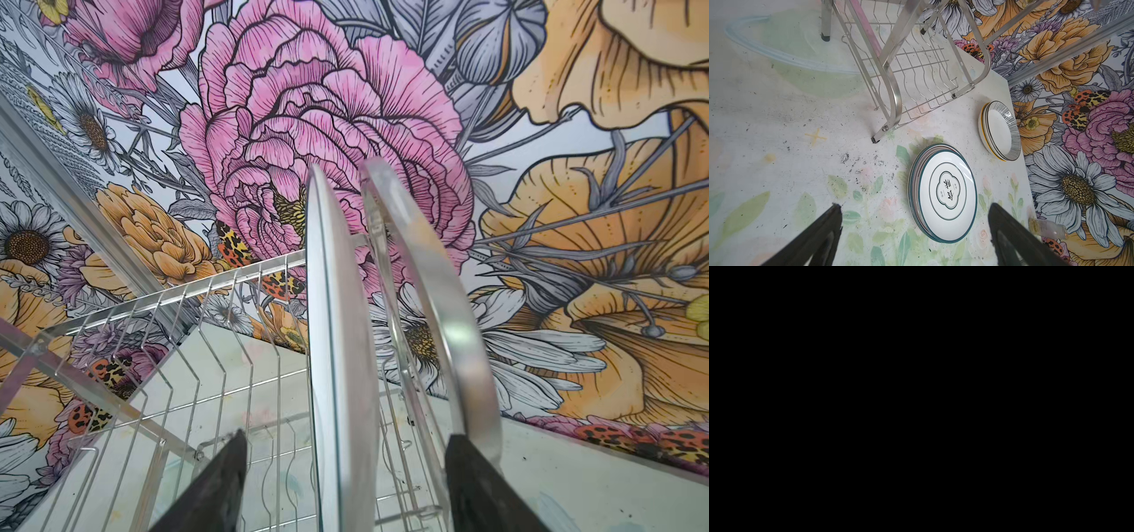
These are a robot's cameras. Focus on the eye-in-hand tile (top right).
> the small jar at x=1047, y=230 how wide
Roughly is fine. Reply in plain English.
Roughly 5 cm.
> What's the z-distance of the small jar at x=1047, y=230 from the camera? Roughly is fine. Reply in plain English.
Looks like 51 cm.
